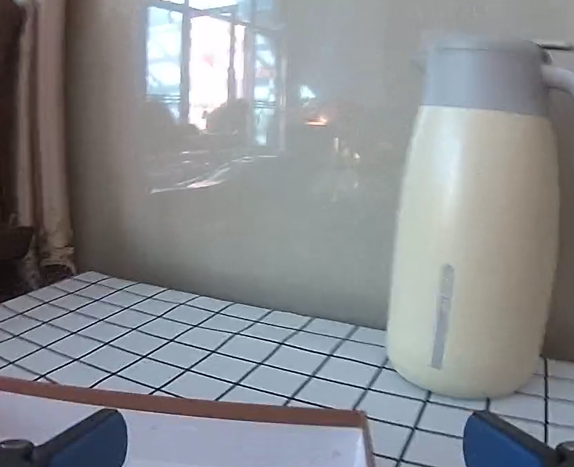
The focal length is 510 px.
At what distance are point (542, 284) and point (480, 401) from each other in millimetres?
101

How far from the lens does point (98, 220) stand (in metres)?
0.699

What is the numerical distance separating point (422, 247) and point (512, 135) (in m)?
0.103

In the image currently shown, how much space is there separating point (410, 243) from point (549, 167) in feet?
0.390

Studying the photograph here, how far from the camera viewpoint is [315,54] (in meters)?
0.526

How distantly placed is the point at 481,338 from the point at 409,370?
0.212 ft

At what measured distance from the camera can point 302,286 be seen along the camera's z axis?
573 mm

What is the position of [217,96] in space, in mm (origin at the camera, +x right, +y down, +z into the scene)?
(-80, -158, 585)

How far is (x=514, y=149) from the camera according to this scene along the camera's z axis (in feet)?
1.096

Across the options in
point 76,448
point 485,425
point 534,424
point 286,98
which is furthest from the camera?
point 286,98

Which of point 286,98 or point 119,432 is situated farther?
point 286,98

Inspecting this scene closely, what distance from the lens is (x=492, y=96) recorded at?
1.098ft

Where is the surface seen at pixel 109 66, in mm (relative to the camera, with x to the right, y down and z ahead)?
(-236, -228, 649)

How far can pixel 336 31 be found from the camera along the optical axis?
0.511 metres

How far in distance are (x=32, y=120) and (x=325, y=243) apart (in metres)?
0.443

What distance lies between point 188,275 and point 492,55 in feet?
1.457

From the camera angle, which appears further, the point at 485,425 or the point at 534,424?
the point at 534,424

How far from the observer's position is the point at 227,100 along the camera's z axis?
580mm

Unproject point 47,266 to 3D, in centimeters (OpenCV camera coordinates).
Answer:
(-34.1, 4.0, 69.0)

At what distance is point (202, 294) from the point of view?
2.085 feet

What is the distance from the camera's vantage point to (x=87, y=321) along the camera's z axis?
49.8 centimetres

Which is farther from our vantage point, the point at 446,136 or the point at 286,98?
the point at 286,98

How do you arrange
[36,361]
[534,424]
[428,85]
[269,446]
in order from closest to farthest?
[269,446] → [534,424] → [428,85] → [36,361]
